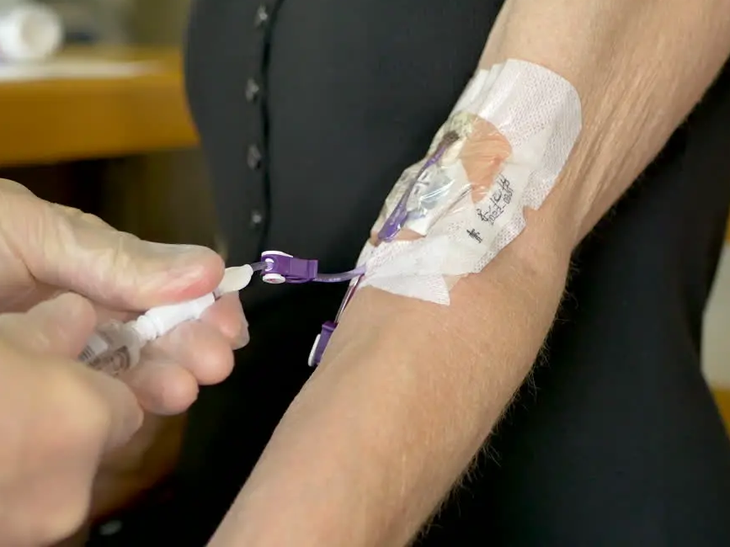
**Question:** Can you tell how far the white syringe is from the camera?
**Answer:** 62.5 centimetres

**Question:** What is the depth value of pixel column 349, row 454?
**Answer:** 59.3 centimetres

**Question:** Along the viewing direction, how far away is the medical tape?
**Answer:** 66.1 centimetres

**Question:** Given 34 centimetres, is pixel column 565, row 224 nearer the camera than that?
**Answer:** No

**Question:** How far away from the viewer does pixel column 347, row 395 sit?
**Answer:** 61.0 centimetres

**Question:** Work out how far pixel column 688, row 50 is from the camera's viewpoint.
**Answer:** 69.1 centimetres

